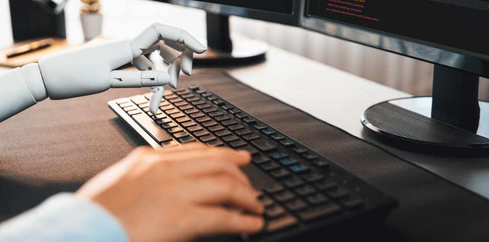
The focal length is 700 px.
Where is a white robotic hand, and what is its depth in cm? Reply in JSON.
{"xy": [169, 53], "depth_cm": 117.2}
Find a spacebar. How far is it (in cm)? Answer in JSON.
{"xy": [152, 128], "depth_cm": 107.3}
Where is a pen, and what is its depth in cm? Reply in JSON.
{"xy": [31, 47], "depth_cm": 163.1}
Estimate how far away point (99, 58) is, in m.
1.053
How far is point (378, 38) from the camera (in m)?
1.110
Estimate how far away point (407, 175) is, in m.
0.963
